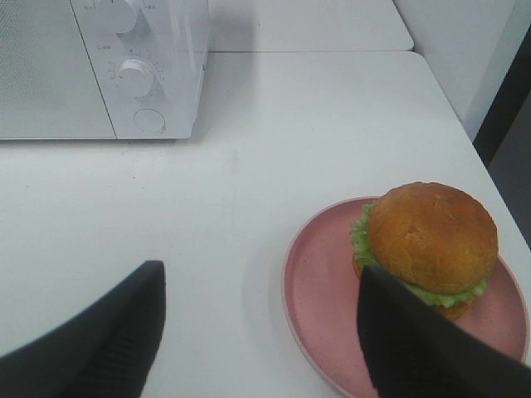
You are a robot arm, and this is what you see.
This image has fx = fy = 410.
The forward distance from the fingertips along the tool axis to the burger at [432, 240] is 6.4 in.
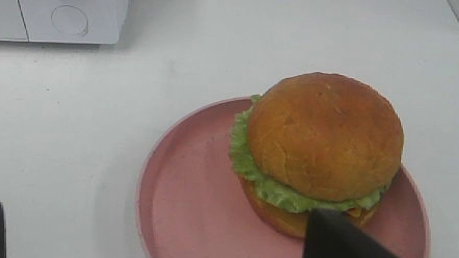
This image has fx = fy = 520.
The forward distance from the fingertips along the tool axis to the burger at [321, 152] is 6.5 in.
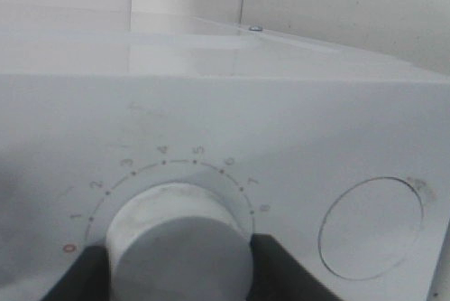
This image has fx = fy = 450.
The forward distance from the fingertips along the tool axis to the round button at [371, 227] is 0.8 in.
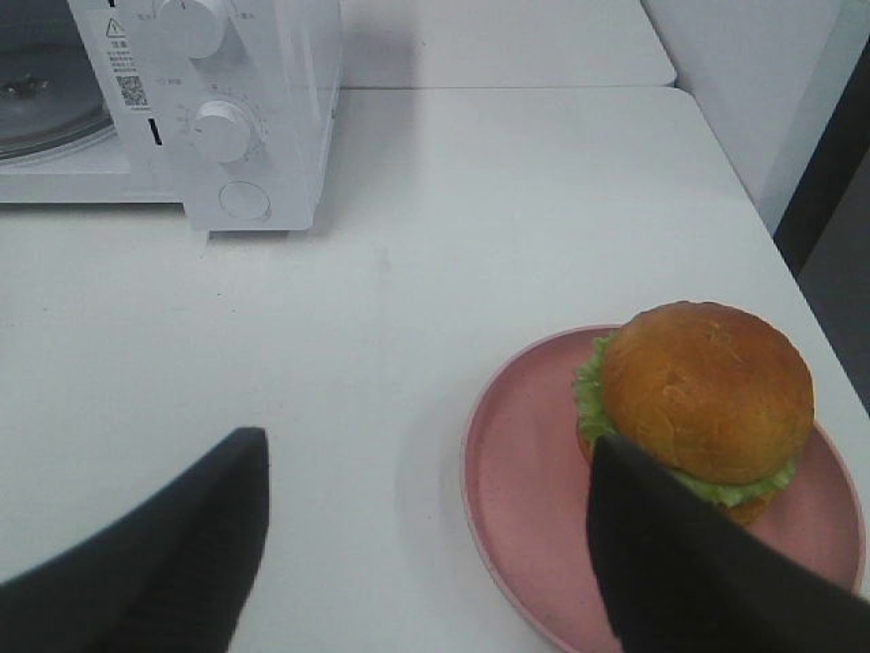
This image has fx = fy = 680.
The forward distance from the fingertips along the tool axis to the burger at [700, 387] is 6.5 in.
